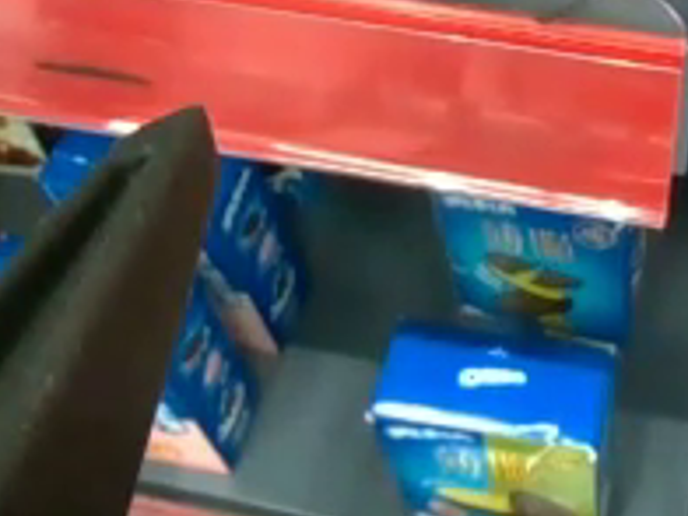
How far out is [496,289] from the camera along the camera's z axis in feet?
1.943

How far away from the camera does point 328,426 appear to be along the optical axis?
0.615 metres

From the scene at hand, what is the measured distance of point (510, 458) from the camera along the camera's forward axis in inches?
19.40

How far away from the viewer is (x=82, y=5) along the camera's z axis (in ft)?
0.836

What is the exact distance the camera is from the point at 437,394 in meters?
0.487

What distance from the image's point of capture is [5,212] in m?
0.720

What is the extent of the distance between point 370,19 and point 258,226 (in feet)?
1.200

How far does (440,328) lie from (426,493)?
3.63 inches

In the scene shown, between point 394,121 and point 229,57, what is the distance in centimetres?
3.7

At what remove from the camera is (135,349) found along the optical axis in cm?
10.5

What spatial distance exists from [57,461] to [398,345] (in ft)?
1.352

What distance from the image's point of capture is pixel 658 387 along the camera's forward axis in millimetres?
592

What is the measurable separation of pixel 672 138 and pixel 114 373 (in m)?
0.151

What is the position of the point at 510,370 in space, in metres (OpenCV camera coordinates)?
(0.070, 0.047, 0.485)

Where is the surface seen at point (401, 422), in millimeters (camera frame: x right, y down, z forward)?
(25, 68, 491)

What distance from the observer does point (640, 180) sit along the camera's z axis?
0.230 meters

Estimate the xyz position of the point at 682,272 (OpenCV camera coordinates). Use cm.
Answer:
(18.6, 0.8, 61.8)
